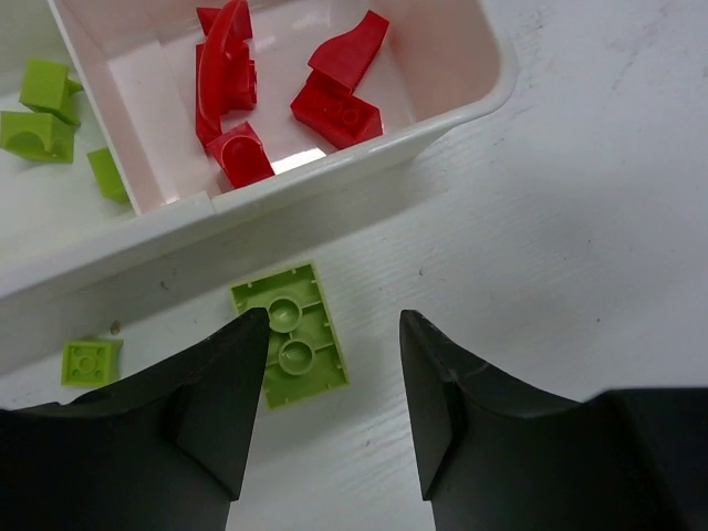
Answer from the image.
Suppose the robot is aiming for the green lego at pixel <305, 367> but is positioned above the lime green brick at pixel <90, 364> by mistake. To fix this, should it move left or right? right
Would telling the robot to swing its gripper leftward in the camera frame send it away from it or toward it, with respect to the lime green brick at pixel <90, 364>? toward it
